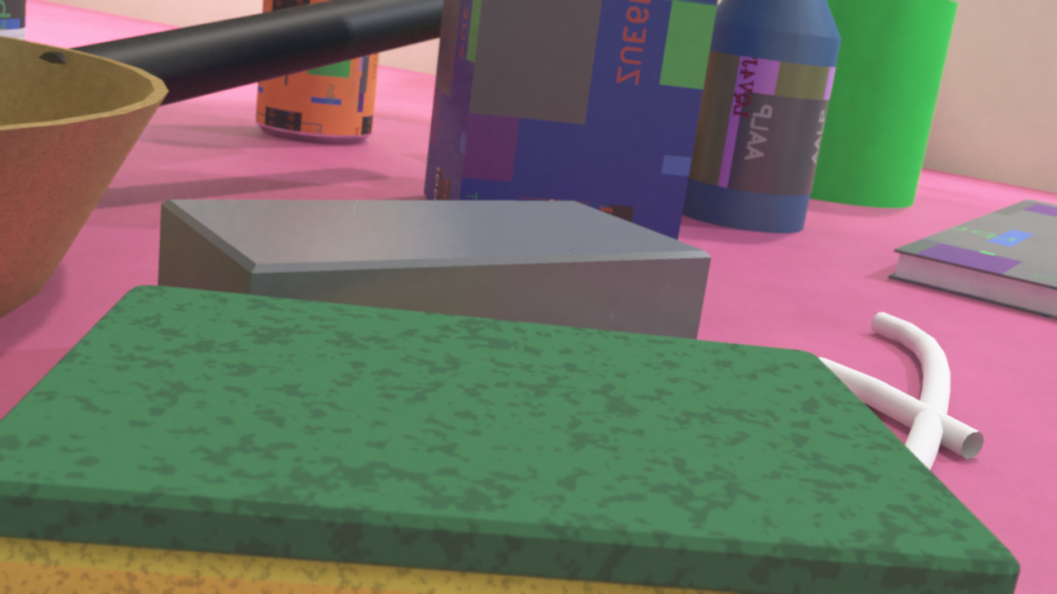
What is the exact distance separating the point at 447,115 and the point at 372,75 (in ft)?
0.48

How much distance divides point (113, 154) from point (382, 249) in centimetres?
7.2

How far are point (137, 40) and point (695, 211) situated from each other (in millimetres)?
213

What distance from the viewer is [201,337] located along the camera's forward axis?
0.15 m

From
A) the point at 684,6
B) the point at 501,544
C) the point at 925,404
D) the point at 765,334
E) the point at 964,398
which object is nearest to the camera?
the point at 501,544

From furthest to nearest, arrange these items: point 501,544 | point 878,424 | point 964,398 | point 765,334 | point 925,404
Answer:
point 765,334 > point 964,398 > point 925,404 > point 878,424 > point 501,544

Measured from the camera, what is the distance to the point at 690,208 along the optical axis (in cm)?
43.9

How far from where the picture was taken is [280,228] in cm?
20.1

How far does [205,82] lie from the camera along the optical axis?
35.0 cm

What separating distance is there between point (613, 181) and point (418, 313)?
7.37 inches

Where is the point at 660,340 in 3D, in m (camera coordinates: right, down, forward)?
(0.021, 0.007, 0.178)

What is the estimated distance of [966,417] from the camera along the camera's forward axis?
24.7 cm

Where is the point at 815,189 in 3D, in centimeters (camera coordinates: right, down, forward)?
(13.5, -5.1, 52.7)

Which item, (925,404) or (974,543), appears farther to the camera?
(925,404)

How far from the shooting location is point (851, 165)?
52.1 centimetres

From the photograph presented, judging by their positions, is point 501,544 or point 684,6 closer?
point 501,544

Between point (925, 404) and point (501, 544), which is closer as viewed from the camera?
point (501, 544)

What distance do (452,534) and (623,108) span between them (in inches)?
9.98

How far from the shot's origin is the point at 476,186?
0.34 metres

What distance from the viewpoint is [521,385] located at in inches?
5.88

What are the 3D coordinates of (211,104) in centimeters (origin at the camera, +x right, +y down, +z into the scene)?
(-16.3, -9.9, 58.0)

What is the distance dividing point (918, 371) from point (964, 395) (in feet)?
0.05

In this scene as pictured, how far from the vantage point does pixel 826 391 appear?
0.16 metres
